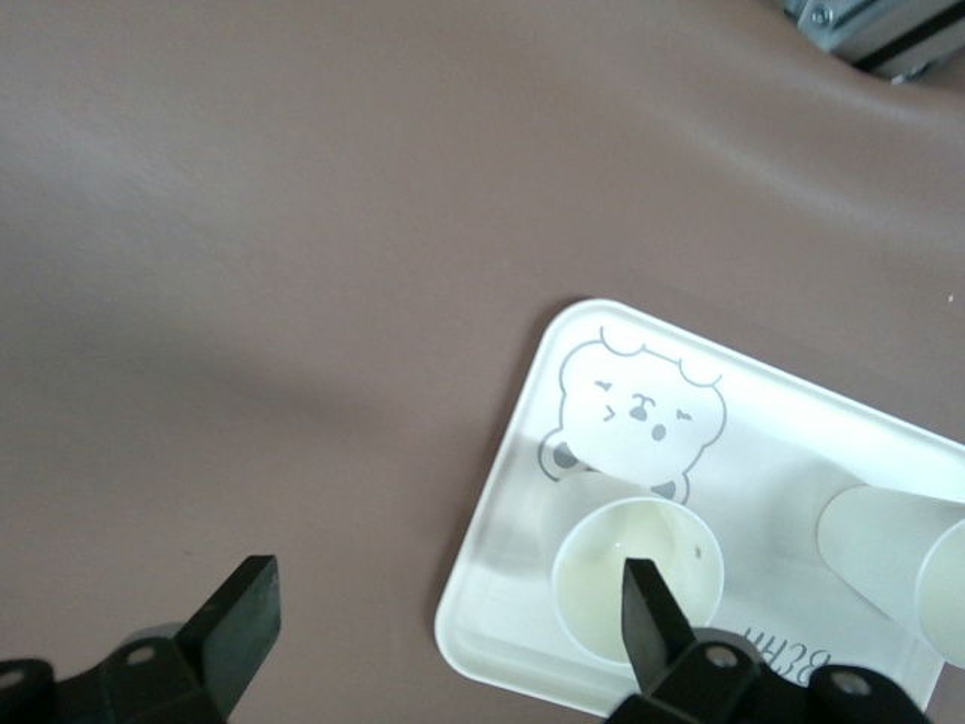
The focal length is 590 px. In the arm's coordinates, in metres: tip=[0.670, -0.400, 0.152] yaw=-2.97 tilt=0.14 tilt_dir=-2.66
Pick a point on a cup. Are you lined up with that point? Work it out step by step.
Cup: at (893, 543)
Where the gripper would land: (431, 470)
Error right in the picture ≈ 0.228 m
Error up in the picture ≈ -0.036 m
Picture right, in the arm's axes = (cos(yaw), sin(yaw)) = (cos(-2.97), sin(-2.97)) = (-0.985, -0.171)
Picture up, in the arm's axes = (-sin(yaw), cos(yaw)) = (0.171, -0.985)
Move = error right * picture right + error up * picture up = 0.228 * (-0.985, -0.171) + (-0.036) * (0.171, -0.985) = (-0.231, -0.004) m
Goal = tip + move = (0.670, -0.400) + (-0.231, -0.004) = (0.439, -0.404) m
Length of the move = sqrt((-0.231)^2 + (-0.004)^2) = 0.231 m
Lined up (within 0.02 m)? 0.231 >= 0.02, so no
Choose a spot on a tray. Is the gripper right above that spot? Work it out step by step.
Tray: at (751, 445)
Where the gripper would land: (431, 470)
Error right in the picture ≈ 0.186 m
Error up in the picture ≈ 0.005 m
Picture right, in the arm's axes = (cos(yaw), sin(yaw)) = (cos(-2.97), sin(-2.97)) = (-0.985, -0.171)
Picture up, in the arm's axes = (-sin(yaw), cos(yaw)) = (0.171, -0.985)
Move = error right * picture right + error up * picture up = 0.186 * (-0.985, -0.171) + 0.005 * (0.171, -0.985) = (-0.182, -0.037) m
Goal = tip + move = (0.670, -0.400) + (-0.182, -0.037) = (0.488, -0.437) m
Length of the move = sqrt((-0.182)^2 + (-0.037)^2) = 0.186 m
Lined up (within 0.02 m)? 0.186 >= 0.02, so no
